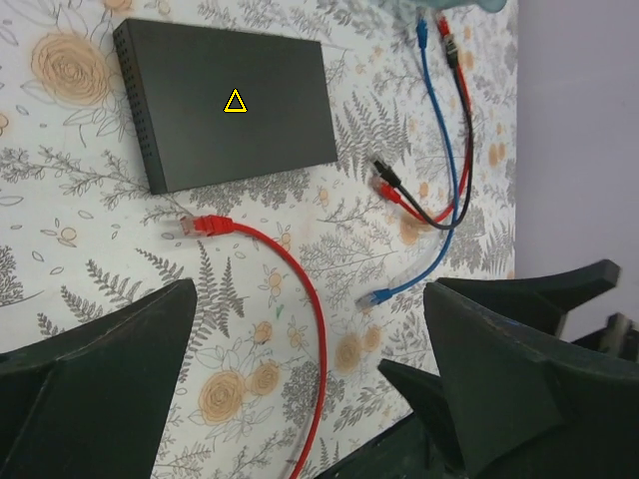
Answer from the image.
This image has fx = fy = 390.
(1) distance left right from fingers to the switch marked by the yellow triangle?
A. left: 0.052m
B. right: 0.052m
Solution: A. left: 0.052m
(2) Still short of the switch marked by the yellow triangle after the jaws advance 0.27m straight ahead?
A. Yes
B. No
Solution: B. No
